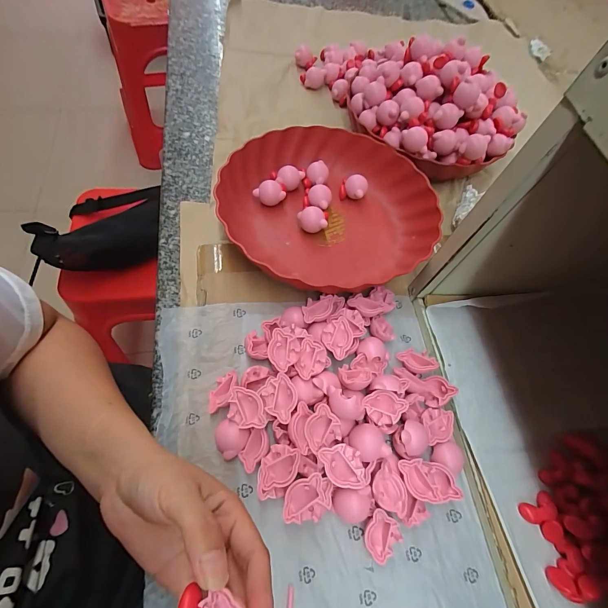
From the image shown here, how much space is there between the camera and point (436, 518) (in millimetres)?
262

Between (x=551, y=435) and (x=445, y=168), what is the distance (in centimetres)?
32.8

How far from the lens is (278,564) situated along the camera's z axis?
9.18 inches

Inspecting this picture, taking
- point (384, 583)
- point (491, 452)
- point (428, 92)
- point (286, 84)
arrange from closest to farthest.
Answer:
point (384, 583)
point (491, 452)
point (428, 92)
point (286, 84)

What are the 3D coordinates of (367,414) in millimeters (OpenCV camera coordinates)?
(53, 93, 273)

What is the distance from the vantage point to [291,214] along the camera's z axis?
398 millimetres

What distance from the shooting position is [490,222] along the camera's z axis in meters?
0.244

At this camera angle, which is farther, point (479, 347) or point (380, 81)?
point (380, 81)

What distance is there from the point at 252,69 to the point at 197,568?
670 mm

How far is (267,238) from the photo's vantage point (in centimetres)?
37.8

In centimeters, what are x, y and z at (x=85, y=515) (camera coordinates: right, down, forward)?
(-17.9, 17.4, 26.7)

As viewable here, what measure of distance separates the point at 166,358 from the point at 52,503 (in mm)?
140

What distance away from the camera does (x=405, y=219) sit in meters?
0.406

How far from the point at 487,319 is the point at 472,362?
0.053 m

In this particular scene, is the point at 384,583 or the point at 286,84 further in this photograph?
the point at 286,84

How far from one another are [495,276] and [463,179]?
212 mm

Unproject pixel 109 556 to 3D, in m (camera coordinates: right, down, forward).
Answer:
(-0.154, 0.200, 0.258)

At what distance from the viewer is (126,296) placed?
0.597m

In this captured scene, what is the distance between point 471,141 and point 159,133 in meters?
1.404

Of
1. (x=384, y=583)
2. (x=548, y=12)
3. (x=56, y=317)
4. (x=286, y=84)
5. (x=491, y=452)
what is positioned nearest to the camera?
(x=384, y=583)

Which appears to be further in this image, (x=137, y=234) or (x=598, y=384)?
(x=137, y=234)

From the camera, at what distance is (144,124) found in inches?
54.40

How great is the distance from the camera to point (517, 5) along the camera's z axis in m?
1.072
